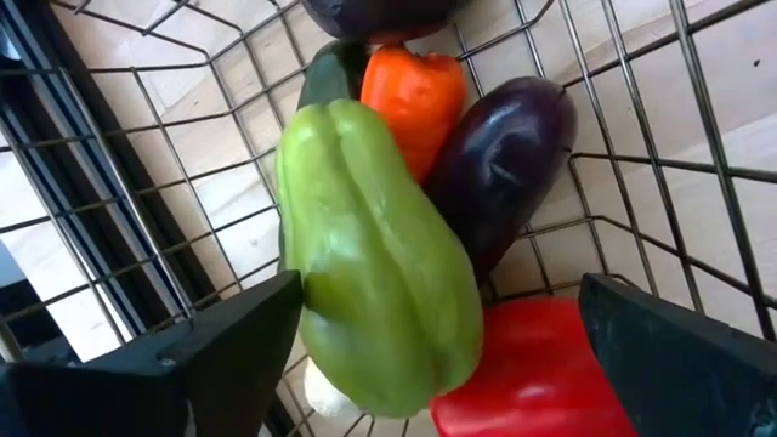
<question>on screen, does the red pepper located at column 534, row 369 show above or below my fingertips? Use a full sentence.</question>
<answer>In the photo, the red pepper located at column 534, row 369 is below the fingertips.</answer>
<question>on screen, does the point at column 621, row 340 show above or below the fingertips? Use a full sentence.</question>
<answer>In the camera image, the point at column 621, row 340 is below the fingertips.</answer>
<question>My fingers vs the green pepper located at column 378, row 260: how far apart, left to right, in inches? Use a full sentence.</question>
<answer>The sideways correction needed to align the end effector with the green pepper located at column 378, row 260 is 0.5 inches to the left.</answer>
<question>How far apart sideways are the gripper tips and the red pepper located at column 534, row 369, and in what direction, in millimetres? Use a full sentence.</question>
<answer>Lining my fingers up with the red pepper located at column 534, row 369 takes a sideways move of 43 millimetres to the right.</answer>
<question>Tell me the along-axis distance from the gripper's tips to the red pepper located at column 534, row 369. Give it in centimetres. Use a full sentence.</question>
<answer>To be level with the red pepper located at column 534, row 369, the gripper must still advance 2.3 centimetres.</answer>
